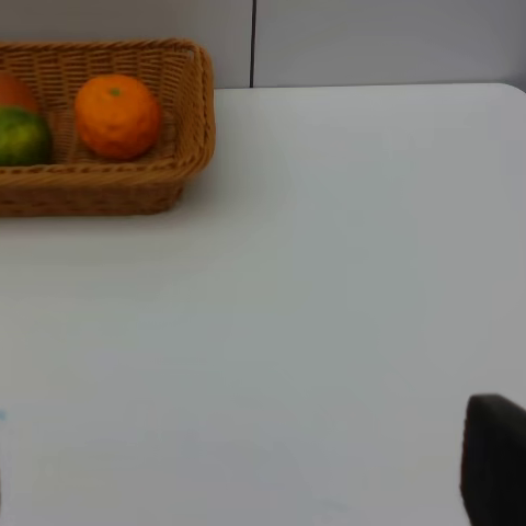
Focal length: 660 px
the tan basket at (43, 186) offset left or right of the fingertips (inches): 5 left
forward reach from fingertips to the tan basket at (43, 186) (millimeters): 367
